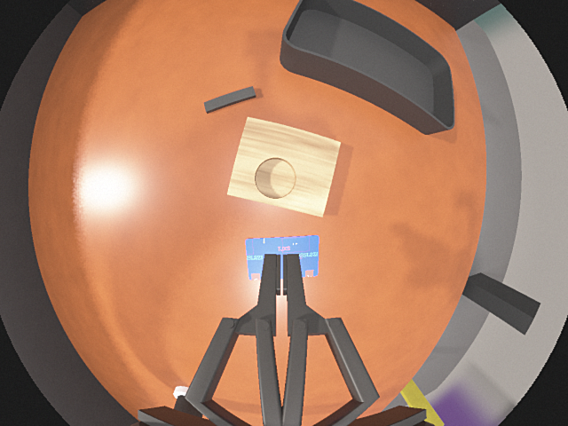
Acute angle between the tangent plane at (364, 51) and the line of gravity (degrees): 90
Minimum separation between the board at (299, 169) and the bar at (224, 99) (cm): 3
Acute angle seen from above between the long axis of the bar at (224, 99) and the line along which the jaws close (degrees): 17
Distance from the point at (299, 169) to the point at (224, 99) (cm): 12
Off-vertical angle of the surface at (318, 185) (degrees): 90
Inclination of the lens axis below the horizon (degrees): 80
